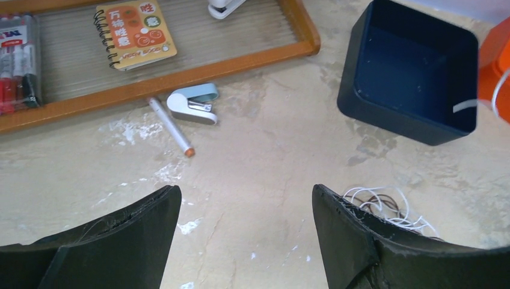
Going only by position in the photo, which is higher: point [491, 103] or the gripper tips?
Point [491, 103] is higher in the photo.
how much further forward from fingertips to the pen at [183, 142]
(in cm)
I'd say 14.7 centimetres.
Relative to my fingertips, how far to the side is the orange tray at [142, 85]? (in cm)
Best guess: 13.8 centimetres to the left.
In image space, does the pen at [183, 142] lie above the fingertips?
Yes.
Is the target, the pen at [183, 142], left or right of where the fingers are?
I'd say left.
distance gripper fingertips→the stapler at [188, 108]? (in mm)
It measures 212 millimetres.
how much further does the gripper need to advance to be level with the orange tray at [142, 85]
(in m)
Roughly 0.194 metres ahead of the tips.
